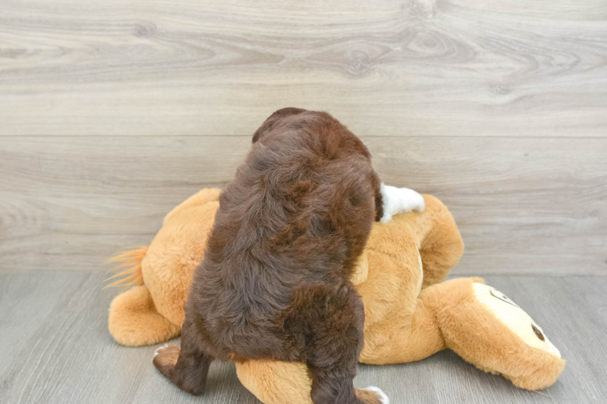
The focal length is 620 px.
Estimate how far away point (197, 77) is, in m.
0.73
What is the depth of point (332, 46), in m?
0.72
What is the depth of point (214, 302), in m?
0.53
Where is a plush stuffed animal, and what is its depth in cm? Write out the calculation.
Location: (381, 288)
Edges: (115, 276), (542, 331)
Size in pixels = sqrt((542 - 115)^2 + (331 - 276)^2) = 431 px
Real size ≈ 44.0 cm
Distance from the camera = focal length * real size / size in pixels = 620 * 44.0 / 431 = 63.3 cm
